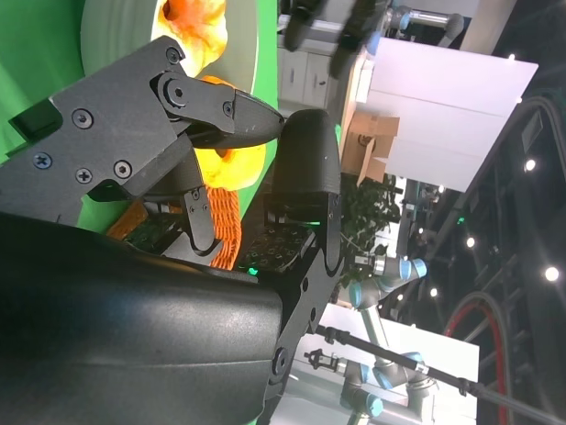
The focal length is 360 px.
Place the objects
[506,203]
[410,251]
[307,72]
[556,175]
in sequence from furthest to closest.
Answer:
1. [410,251]
2. [506,203]
3. [556,175]
4. [307,72]

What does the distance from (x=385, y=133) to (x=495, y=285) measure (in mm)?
3210

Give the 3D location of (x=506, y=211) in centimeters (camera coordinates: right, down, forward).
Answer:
(284.6, -1.1, 446.1)

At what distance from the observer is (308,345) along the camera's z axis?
154.0cm

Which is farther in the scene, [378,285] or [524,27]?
[524,27]

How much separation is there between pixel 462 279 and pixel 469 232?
0.688 m

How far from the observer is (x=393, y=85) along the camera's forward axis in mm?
2290

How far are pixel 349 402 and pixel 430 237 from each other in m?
4.371

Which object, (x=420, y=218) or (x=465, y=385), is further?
(x=420, y=218)

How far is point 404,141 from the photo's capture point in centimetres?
256.0

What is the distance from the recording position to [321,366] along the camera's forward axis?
145.3cm

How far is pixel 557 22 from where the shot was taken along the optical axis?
411.1 centimetres

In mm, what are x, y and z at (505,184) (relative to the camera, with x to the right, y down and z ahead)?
(2945, -375, 4634)

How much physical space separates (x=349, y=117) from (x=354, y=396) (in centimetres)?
159.6

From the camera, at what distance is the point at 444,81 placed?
86.15 inches

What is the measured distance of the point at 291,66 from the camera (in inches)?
83.05

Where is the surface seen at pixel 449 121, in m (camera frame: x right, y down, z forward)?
(1.119, -0.609, 2.362)

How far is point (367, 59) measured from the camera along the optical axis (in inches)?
83.45

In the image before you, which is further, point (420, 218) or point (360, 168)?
point (420, 218)

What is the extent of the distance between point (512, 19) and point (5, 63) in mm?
6119

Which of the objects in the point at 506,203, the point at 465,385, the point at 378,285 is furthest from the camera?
the point at 506,203

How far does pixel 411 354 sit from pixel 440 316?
3.954 metres

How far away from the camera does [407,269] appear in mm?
1281
